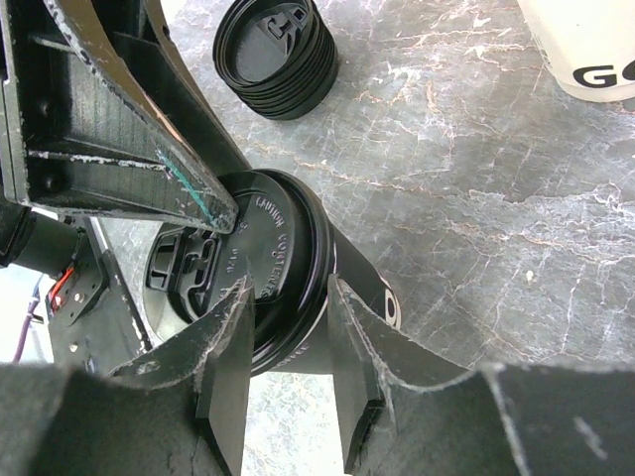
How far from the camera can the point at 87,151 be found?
15.8cm

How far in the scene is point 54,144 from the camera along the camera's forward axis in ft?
0.512

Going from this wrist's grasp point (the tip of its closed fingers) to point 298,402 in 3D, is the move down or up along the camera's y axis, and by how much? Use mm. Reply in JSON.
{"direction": "down", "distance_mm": 83}

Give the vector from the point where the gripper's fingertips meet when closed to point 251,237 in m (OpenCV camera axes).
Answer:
(-0.017, -0.017, 0.019)

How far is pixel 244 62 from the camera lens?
1.149 feet

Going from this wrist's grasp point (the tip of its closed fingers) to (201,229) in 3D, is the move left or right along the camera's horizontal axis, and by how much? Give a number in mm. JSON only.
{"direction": "left", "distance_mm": 41}

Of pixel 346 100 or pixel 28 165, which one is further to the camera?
pixel 346 100

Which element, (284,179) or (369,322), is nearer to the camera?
(369,322)

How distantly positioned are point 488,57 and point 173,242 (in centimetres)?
23.1

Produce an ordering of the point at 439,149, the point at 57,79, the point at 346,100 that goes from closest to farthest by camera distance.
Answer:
1. the point at 57,79
2. the point at 439,149
3. the point at 346,100

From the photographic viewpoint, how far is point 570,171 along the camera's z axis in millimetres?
225

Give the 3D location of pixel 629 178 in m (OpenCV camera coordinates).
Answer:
(0.147, -0.028, 0.208)

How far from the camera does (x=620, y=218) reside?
204 mm

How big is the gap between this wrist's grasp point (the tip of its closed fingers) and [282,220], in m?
0.027

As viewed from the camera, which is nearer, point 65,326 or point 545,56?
point 545,56

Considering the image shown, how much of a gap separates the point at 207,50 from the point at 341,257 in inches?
17.62

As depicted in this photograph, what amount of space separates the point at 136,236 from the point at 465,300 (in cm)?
34.9

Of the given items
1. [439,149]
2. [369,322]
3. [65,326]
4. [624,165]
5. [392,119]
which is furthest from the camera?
[65,326]

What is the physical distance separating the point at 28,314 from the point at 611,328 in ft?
1.925

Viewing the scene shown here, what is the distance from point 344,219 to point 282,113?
0.118m

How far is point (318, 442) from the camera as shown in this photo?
0.243m

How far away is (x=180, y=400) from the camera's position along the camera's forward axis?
0.056m

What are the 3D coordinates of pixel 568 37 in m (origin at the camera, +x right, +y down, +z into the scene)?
(0.110, -0.088, 0.193)

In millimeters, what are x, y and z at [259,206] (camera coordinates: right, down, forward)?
(-23, -13, 171)

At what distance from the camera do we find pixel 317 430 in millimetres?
246

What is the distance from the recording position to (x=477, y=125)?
0.266 meters

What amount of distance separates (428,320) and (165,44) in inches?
7.45
